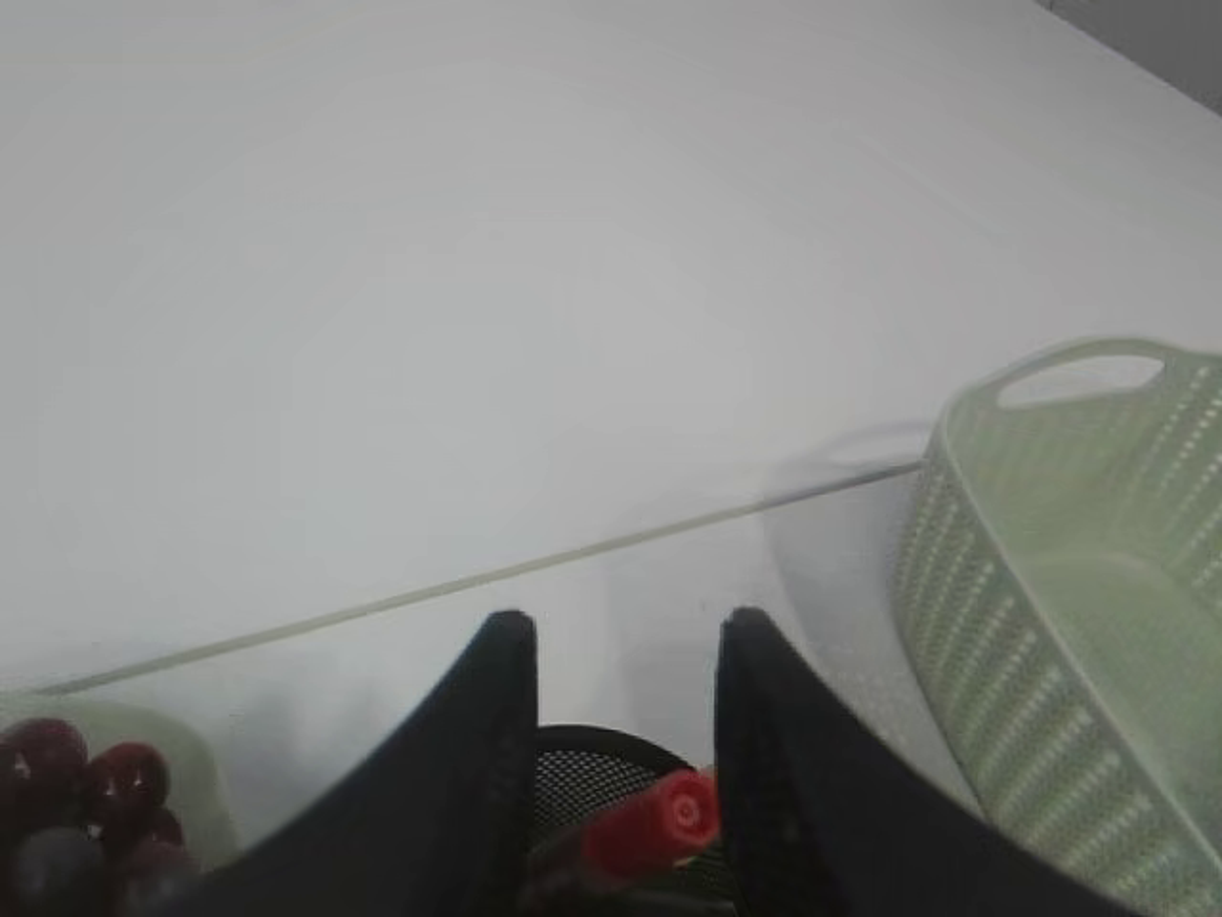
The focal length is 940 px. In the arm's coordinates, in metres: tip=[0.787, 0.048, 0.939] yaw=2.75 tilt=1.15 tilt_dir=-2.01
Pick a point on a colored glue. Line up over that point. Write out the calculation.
Colored glue: pixel (650, 828)
Going straight down, the gripper lands at: (576, 885)
Gap right in the image ≈ 0.011 m
Gap up in the image ≈ 0.002 m
Image right, in the arm's axes = (cos(yaw), sin(yaw)) = (cos(2.75), sin(2.75)) = (-0.924, 0.382)
Image up, in the arm's axes = (-sin(yaw), cos(yaw)) = (-0.382, -0.924)
Move = gap right * image right + gap up * image up = 0.011 * (-0.924, 0.382) + 0.002 * (-0.382, -0.924) = (-0.011, 0.002) m
New position = tip + move = (0.787, 0.048) + (-0.011, 0.002) = (0.776, 0.050) m
Distance to move = sqrt((-0.011)^2 + 0.002^2) = 0.011 m
Lined up before the move (within 0.02 m)? 0.011 < 0.02, so yes
